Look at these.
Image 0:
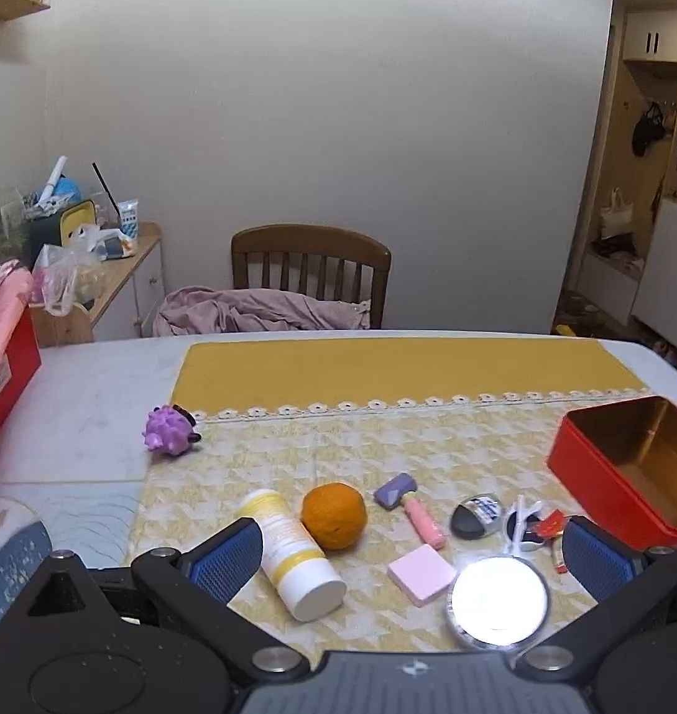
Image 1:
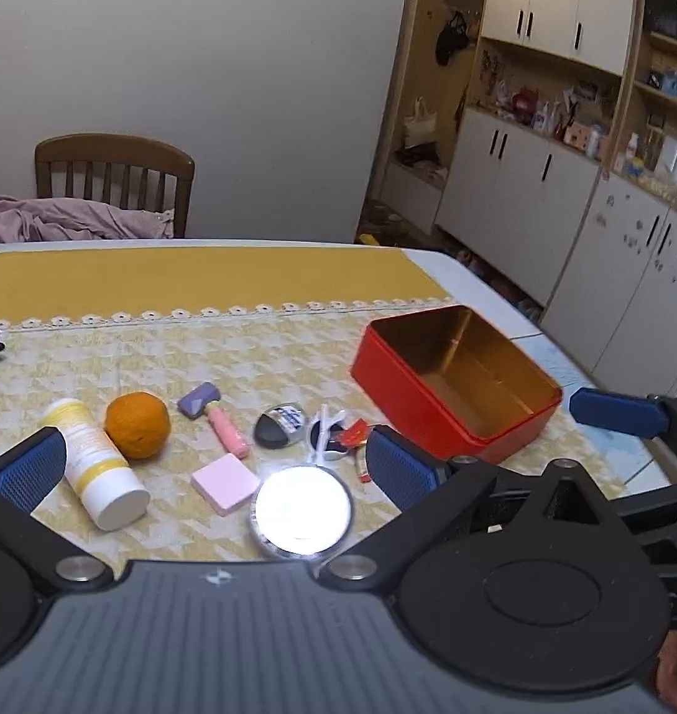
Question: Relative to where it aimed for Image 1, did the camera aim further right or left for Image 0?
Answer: left

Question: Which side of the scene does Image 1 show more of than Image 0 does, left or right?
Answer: right

